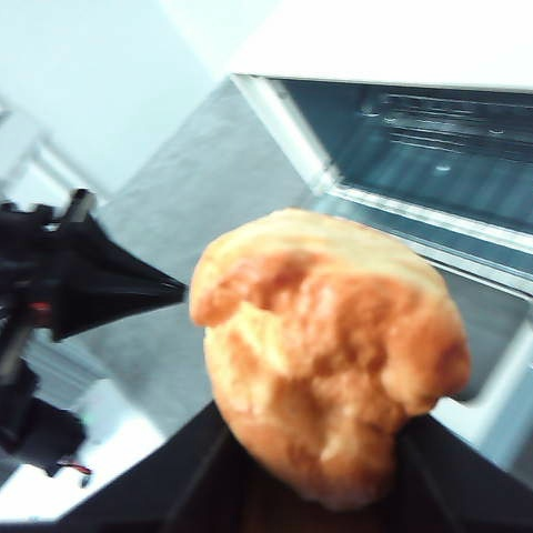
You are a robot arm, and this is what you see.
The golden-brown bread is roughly 0.047 m across.
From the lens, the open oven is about 0.479 m away.
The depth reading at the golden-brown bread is 0.080 m.
